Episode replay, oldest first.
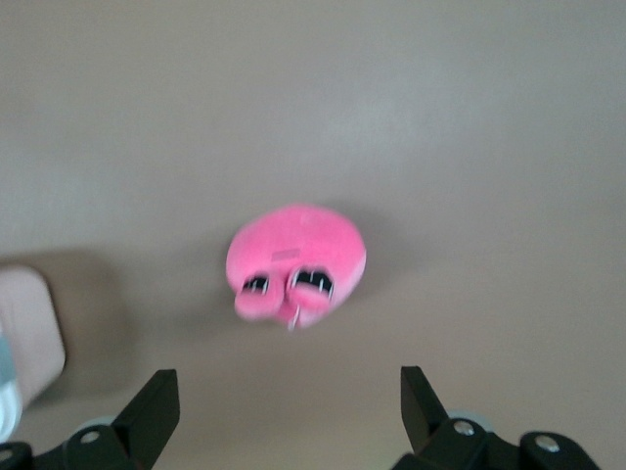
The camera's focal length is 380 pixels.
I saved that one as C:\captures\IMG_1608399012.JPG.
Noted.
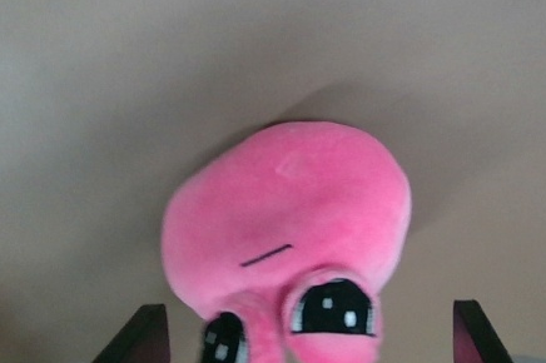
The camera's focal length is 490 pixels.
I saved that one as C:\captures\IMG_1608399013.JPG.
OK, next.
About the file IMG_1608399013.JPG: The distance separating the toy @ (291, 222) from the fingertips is fourteen centimetres.
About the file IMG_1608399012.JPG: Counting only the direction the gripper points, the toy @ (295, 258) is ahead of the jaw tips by twenty-nine centimetres.
